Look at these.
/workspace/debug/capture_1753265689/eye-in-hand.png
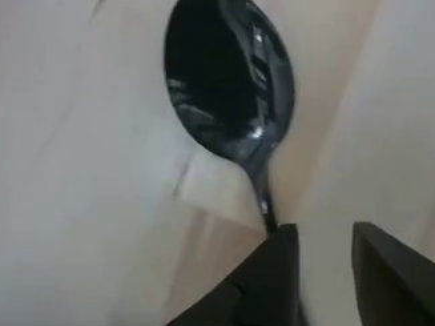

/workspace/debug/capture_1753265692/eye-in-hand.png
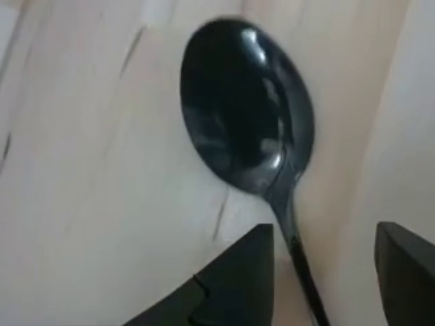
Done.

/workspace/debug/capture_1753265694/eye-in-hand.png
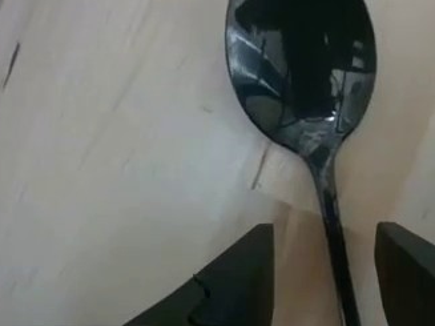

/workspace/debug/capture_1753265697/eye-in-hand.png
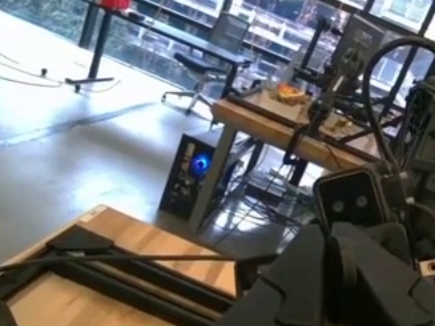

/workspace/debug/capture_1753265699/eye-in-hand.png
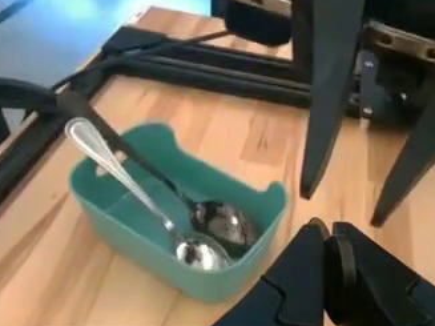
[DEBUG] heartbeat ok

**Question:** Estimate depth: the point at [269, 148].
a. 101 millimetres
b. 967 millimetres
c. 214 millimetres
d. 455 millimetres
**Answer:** d

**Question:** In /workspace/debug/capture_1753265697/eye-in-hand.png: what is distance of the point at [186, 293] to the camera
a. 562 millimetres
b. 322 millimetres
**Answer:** a

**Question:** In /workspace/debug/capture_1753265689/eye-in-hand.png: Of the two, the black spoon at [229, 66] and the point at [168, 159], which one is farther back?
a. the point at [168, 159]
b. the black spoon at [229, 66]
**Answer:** a

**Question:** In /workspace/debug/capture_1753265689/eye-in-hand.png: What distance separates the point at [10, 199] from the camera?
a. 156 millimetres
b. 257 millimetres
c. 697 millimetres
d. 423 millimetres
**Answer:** a

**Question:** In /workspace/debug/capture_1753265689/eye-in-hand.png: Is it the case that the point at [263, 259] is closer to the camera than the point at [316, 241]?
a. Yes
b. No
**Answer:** a

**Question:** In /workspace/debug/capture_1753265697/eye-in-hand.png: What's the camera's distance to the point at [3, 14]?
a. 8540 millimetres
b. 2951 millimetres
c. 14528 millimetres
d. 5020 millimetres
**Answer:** d

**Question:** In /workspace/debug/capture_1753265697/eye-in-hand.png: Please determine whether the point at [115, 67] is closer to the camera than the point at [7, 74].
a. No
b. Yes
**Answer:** a

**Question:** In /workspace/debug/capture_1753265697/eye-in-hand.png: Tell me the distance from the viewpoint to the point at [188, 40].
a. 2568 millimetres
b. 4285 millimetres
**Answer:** b

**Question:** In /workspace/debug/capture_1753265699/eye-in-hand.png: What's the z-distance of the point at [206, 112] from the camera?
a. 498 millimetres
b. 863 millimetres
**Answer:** a

